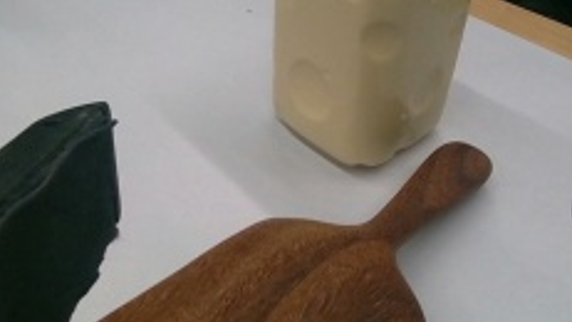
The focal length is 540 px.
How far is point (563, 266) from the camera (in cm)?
24.6
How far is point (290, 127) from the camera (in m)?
0.321
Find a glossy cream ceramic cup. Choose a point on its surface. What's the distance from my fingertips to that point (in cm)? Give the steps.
Where the fingertips would meet: at (343, 122), depth ~ 11.2 cm
Glossy cream ceramic cup: at (342, 43), depth ~ 24.9 cm
Forward = object depth - fingertip depth = 24.9 - 11.2 = 13.7 cm
Right of the fingertips ~ 1.0 cm
Down from the fingertips ~ -2.9 cm
Distance = sqrt(forward**2 + right**2 + down**2) = sqrt(13.7**2 + 1.0**2 + (-2.9)**2) = 14.0 cm
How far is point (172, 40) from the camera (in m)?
0.399
